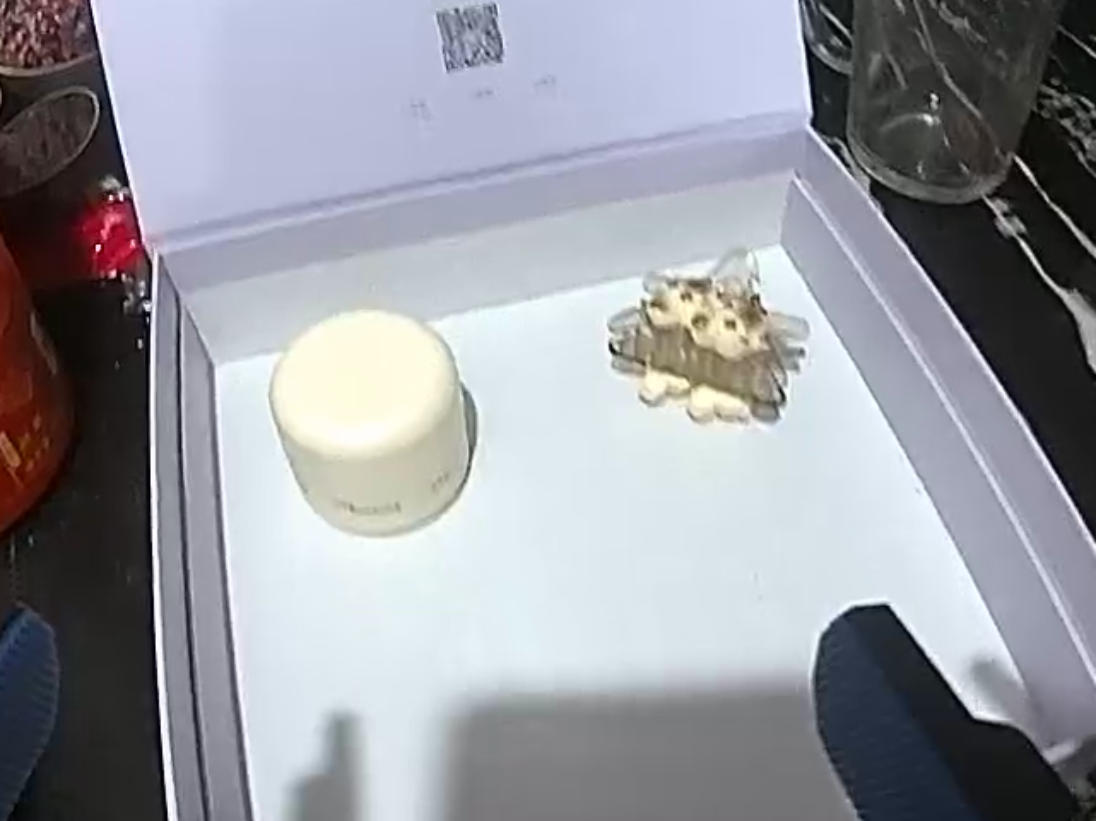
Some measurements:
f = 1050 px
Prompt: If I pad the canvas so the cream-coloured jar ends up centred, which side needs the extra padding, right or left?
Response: left

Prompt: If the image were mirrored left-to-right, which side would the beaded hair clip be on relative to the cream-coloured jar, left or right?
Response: left

